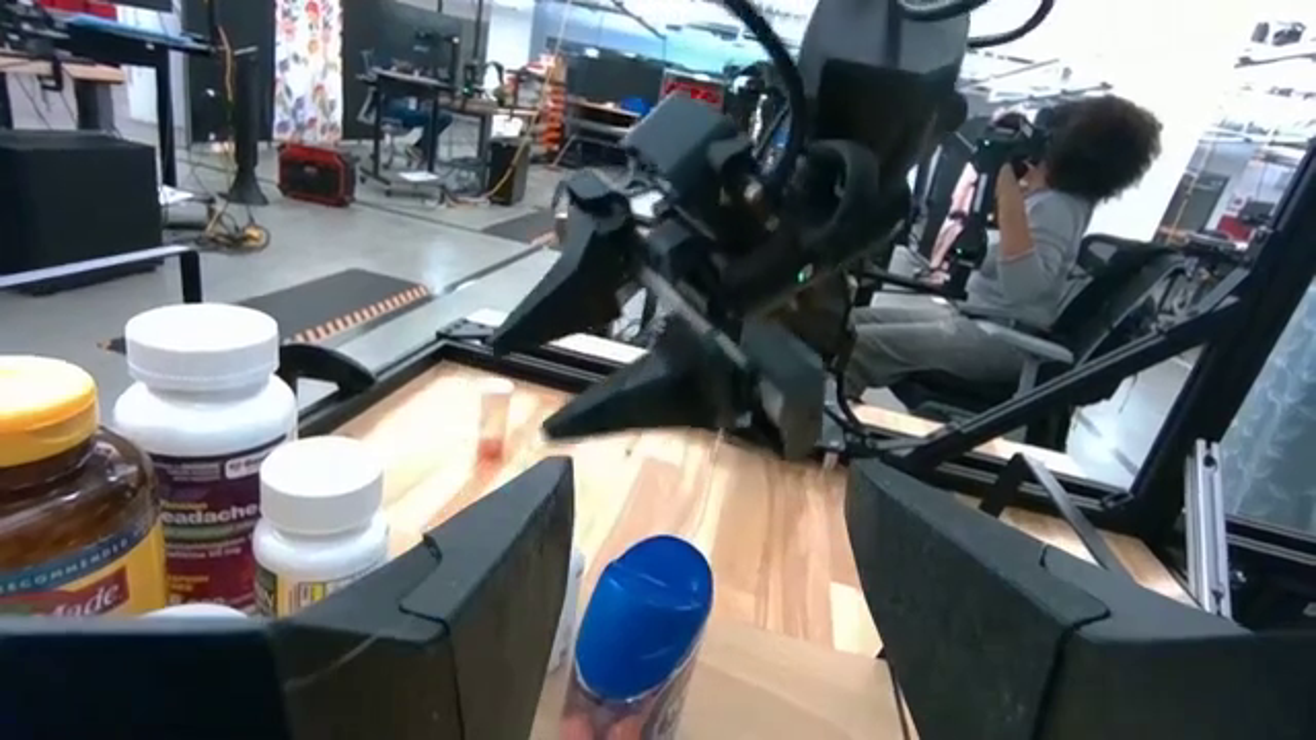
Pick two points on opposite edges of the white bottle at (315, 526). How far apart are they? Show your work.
Physical span: about 4.7 cm
Edge pixels: (258, 526), (387, 526)
Span in the image = 387 - 258 = 129 px
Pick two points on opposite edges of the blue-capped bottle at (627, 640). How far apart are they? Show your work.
Physical span: about 4.0 cm
Edge pixels: (580, 627), (693, 659)
Span in the image = sqrt((693 - 580)^2 + (659 - 627)^2) = 117 px
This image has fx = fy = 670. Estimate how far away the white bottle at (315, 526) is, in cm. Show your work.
Distance = focal length * physical span / span in the image = 670 * 4.7 / 129 = 24.4 cm
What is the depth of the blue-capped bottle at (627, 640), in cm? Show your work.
Distance = focal length * physical span / span in the image = 670 * 4.0 / 117 = 22.9 cm
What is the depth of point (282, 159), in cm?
444.6
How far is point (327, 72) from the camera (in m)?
4.713
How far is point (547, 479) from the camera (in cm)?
9.5
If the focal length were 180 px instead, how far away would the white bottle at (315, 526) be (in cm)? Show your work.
Distance = focal length * physical span / span in the image = 180 * 4.7 / 129 = 6.6 cm
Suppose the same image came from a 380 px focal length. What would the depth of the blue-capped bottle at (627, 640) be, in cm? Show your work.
Distance = focal length * physical span / span in the image = 380 * 4.0 / 117 = 13.0 cm
